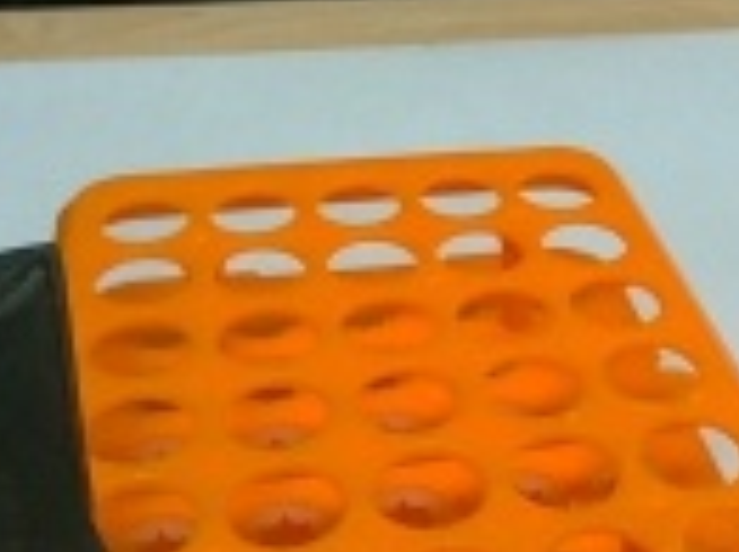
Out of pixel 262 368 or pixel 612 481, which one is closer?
pixel 612 481

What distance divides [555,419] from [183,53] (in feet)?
1.067

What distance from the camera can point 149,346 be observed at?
0.780 ft

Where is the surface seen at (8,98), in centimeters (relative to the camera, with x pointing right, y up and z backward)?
(-11.6, 5.8, -42.2)

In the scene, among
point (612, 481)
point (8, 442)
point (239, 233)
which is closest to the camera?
point (8, 442)

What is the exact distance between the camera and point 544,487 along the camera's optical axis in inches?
8.07

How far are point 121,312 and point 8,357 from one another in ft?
0.530

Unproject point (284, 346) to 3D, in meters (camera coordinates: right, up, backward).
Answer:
(-0.015, -0.013, -0.238)

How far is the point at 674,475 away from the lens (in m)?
0.204

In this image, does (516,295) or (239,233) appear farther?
(239,233)

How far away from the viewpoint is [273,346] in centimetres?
23.8

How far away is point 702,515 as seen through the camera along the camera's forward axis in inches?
7.55

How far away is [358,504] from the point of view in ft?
0.649

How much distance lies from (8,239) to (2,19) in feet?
0.671

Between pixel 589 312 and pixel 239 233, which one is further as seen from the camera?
pixel 239 233

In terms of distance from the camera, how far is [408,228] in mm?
266

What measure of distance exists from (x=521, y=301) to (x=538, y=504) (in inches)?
2.04

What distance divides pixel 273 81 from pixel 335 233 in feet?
0.590

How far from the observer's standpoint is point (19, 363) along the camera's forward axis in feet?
0.272

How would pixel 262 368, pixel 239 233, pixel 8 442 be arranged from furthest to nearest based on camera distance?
pixel 239 233 > pixel 262 368 > pixel 8 442

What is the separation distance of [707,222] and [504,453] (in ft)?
0.574

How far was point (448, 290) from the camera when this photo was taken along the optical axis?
24.5 centimetres

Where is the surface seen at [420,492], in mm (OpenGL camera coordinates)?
(9, -36, -203)
